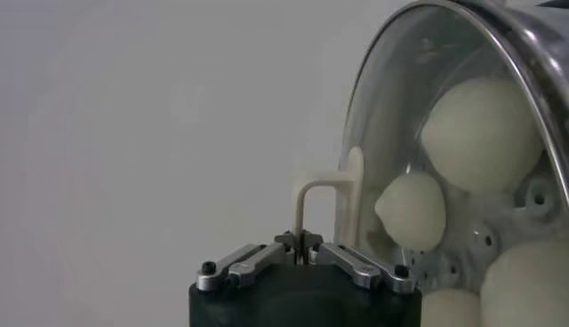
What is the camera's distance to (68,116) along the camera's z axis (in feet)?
1.571

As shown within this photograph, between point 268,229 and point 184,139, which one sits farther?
point 268,229

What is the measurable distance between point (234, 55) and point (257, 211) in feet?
0.897

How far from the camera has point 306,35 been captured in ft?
1.542

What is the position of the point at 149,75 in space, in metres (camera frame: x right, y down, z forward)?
(-0.220, -0.145, 0.471)

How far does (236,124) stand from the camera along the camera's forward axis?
1.624 feet

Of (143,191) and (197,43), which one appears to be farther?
(143,191)

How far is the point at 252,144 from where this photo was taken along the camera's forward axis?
19.96 inches

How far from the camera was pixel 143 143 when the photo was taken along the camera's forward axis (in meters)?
0.496

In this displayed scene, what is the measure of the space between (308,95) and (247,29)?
0.143 metres

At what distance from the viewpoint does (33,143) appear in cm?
48.8

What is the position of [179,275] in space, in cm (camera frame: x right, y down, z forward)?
(-20.4, 21.3, 55.8)

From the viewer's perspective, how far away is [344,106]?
0.495 metres

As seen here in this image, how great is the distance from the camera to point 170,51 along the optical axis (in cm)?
46.5

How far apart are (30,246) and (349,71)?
2.113ft

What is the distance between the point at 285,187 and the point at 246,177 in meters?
0.072

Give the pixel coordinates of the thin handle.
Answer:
(300, 203)

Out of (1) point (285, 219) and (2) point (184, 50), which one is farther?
(1) point (285, 219)
